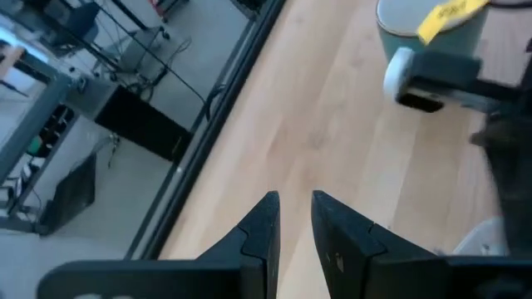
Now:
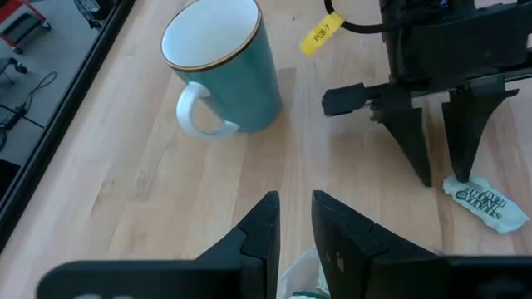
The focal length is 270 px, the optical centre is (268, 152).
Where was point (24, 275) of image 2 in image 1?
[217, 192]
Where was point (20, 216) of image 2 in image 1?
[210, 149]
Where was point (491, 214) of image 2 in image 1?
out of view
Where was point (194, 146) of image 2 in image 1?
[364, 111]
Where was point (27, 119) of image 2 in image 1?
[167, 78]
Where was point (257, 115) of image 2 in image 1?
hidden
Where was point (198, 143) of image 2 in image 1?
[369, 108]
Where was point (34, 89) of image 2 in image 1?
[173, 53]
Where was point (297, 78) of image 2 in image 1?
[488, 52]
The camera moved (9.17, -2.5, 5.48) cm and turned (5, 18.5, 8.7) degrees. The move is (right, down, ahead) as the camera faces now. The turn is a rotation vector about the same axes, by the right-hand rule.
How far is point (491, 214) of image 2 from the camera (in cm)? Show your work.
In image 1: out of view, so can't triangulate
Depth ≈ 21.3 cm
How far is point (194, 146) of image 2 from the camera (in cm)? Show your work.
In image 1: (364, 111)
Lens distortion: small
With the camera's turn undone = (364, 111) rotated by (-5, -18.5, -8.7) degrees = (268, 130)
Shift in x = 268 - 194 = 74 px
Pixels from centre = 268 - 268 = 0 px
Depth = (focal length · move right - pixels from centre · move ahead) / shift = (270 · 9.17 - 0 · 5.48) / 74 = (2475.9 - 0) / 74 = 2475.9 / 74 = 33.5 cm
